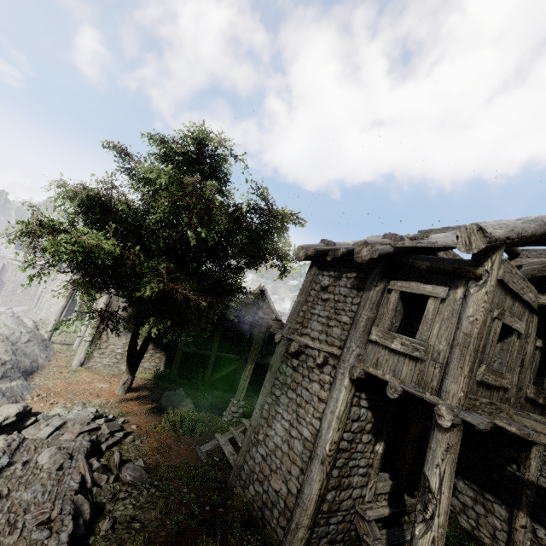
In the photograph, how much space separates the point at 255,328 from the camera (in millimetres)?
13328

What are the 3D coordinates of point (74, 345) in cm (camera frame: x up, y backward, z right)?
(-545, -2062, -1499)

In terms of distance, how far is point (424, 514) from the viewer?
446cm

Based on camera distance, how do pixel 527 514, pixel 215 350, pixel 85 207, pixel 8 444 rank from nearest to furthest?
pixel 527 514
pixel 8 444
pixel 85 207
pixel 215 350

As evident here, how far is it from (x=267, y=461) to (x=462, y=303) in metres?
6.25

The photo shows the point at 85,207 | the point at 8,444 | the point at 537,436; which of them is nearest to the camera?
the point at 537,436

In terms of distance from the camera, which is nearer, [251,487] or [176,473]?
[251,487]

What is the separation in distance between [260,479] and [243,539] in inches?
47.9

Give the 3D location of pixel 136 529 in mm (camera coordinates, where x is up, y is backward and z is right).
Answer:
(-5858, -6238, -3129)

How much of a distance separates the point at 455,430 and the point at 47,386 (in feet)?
55.1

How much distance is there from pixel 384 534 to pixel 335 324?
4.99m

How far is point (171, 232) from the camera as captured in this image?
11031 millimetres

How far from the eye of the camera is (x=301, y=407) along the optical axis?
23.6 feet

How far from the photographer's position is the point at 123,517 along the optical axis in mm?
6520

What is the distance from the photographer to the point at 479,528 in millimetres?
7250

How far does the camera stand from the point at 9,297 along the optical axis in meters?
38.1

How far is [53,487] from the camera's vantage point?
6.40 m

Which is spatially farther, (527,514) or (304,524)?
(527,514)

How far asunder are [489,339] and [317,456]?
4.33 m

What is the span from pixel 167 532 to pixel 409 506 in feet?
20.4

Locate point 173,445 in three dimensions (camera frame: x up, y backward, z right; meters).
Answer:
(-6.40, -10.11, -3.68)

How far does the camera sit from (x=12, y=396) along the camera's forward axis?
1112cm

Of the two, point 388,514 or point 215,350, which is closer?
point 388,514
